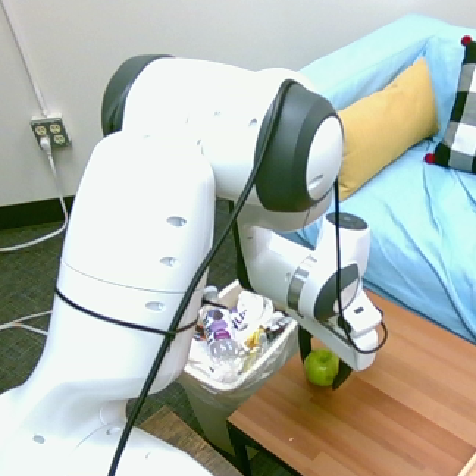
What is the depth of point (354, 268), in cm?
88.9
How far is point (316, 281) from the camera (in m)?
0.85
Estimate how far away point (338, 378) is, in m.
1.08
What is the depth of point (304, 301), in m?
0.87
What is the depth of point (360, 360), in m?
1.00
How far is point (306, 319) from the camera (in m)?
1.08
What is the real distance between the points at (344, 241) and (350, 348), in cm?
21.0
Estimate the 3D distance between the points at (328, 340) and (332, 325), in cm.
3.5
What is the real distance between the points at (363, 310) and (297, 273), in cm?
16.8
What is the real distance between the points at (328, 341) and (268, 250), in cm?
24.7
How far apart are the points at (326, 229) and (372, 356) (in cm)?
24.4
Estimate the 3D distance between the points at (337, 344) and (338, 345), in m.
0.004
